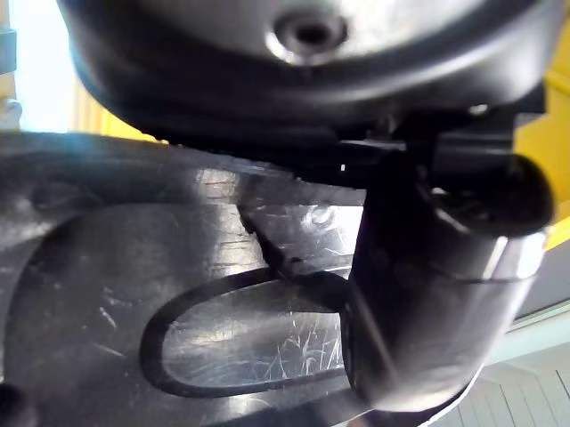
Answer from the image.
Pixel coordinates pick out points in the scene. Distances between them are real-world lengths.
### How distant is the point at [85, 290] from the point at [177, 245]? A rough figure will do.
Approx. 30 mm.

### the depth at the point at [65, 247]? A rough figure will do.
Approx. 74 mm.

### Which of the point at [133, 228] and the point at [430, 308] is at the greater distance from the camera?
The point at [133, 228].

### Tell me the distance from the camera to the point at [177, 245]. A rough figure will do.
Approx. 89 mm.

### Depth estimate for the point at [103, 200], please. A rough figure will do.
Approx. 69 mm.

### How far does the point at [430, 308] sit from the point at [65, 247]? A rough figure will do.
Approx. 96 mm.

